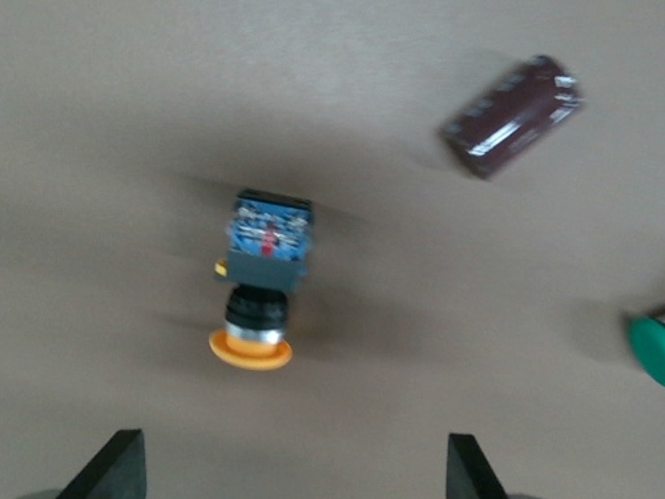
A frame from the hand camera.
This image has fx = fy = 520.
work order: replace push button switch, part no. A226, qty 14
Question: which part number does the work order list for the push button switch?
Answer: A226

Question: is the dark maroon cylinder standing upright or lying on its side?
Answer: lying on its side

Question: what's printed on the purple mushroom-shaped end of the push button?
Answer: that end is orange-yellow, not purple, and no print is visible on it

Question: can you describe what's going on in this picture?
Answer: a few small electrical-looking parts are spread out on a plain beige-grey surface, seen from above and a bit blurry. there's a push button with an orange-yellow head and a blue and black body, a dark maroon cylinder up to the right, and a green rounded thing cut off at the right edge. two dark gripper fingers poke in at the bottom.

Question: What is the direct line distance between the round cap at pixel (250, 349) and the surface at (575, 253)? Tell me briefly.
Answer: ~0.17 m

